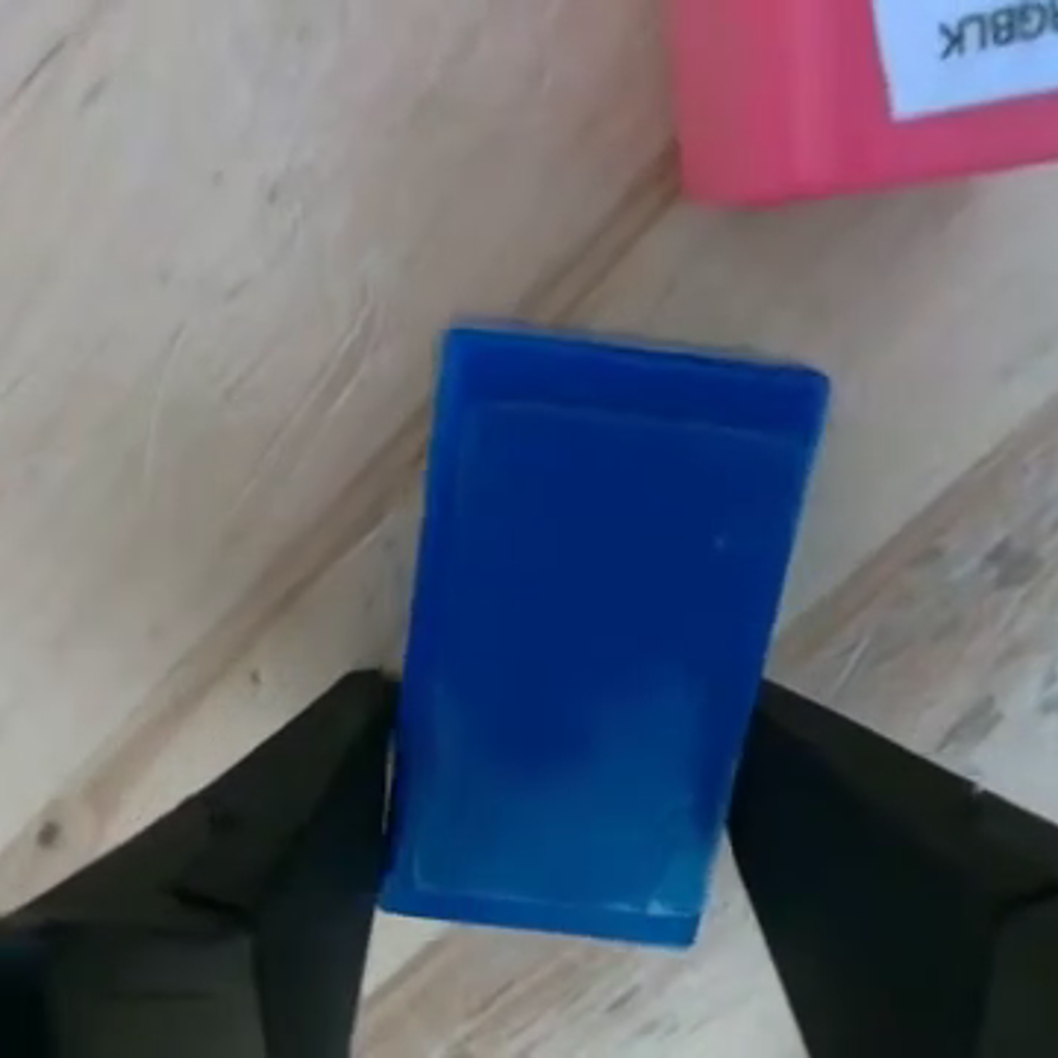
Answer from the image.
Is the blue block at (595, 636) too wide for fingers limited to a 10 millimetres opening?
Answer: Yes
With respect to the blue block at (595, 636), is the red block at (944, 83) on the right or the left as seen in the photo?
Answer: Right
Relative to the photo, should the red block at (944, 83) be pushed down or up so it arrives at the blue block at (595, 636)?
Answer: Down
